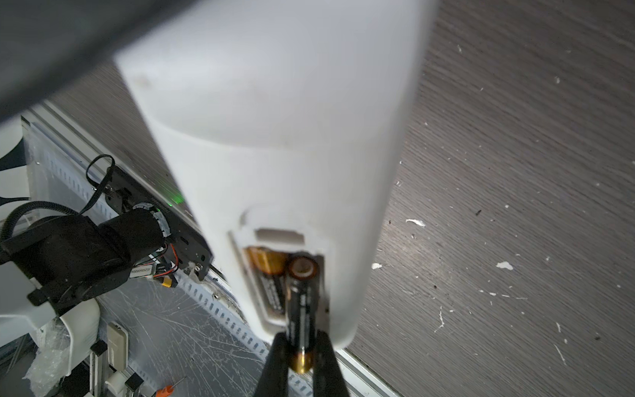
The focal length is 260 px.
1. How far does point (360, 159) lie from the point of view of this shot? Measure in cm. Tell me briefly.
Maybe 4.5 centimeters.
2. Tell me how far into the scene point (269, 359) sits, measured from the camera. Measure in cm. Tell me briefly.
The camera is 7.6 centimeters from point (269, 359).
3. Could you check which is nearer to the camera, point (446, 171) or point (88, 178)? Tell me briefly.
Should be point (446, 171).
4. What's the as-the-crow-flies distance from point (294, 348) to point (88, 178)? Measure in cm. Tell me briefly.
Roughly 40.9 centimeters.
